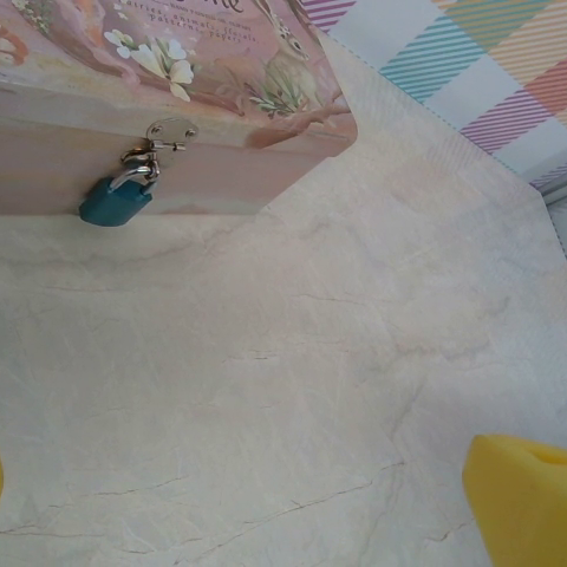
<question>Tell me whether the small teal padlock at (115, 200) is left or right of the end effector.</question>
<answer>Left.</answer>
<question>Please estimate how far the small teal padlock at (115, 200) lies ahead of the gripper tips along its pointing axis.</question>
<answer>13.2 cm.</answer>
